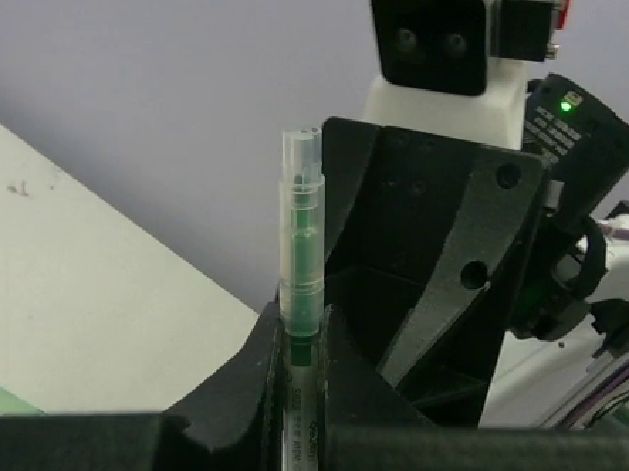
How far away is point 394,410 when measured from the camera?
0.267 ft

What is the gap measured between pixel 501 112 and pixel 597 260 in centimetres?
17.2

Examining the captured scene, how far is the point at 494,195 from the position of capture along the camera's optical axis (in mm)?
168

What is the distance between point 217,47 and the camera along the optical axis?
2.353ft

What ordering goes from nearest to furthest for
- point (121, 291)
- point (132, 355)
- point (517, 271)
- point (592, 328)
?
point (517, 271) → point (592, 328) → point (132, 355) → point (121, 291)

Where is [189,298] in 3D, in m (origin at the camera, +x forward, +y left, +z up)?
(0.701, 0.157, -0.080)

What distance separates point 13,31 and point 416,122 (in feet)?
2.505

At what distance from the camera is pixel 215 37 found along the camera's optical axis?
715mm

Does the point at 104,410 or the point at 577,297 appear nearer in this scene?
the point at 577,297

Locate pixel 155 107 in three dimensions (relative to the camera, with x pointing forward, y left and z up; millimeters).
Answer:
(758, 214, 173)

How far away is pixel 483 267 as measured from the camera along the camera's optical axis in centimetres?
16.2

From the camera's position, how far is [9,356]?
1.582ft

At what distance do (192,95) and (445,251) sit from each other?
64.0 cm

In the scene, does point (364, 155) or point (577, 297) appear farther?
point (577, 297)

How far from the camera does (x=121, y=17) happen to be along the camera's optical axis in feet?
2.409

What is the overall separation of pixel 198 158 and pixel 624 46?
1.775ft

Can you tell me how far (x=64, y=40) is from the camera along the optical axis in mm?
759

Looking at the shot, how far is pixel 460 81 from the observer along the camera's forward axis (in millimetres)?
192

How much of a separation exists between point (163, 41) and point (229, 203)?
226 millimetres

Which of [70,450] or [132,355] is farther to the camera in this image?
[132,355]

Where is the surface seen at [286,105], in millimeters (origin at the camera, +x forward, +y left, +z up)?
(719, 36, 167)

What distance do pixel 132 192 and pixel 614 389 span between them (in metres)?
0.695

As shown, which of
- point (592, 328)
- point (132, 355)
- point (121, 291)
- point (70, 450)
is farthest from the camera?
point (121, 291)
